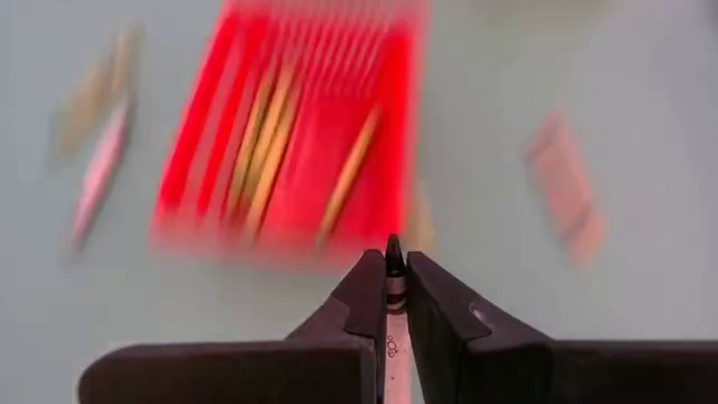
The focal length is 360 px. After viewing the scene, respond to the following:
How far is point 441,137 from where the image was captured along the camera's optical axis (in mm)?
283

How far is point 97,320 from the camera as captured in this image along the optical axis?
214 millimetres

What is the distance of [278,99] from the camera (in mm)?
257

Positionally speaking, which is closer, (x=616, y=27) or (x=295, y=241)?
(x=295, y=241)

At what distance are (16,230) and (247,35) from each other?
0.197m

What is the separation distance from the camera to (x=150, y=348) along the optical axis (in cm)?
3.6

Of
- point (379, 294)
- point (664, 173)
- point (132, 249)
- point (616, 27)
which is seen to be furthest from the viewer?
point (616, 27)

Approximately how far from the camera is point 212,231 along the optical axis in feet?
0.781

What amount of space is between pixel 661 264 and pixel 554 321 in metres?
0.091

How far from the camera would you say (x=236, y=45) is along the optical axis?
8.89 inches

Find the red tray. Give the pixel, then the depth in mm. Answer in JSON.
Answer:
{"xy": [294, 124], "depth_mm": 263}

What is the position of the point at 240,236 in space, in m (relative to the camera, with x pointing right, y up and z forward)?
(-0.079, -0.020, 0.237)

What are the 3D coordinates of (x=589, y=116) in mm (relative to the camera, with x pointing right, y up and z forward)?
(188, 74, 299)

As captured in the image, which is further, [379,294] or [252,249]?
[252,249]

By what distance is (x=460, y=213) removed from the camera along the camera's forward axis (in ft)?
0.837

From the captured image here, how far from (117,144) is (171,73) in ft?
0.220

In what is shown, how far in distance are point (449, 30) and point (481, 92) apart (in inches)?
2.95

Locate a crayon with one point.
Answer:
[392,336]

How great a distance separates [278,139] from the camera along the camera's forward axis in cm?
25.7
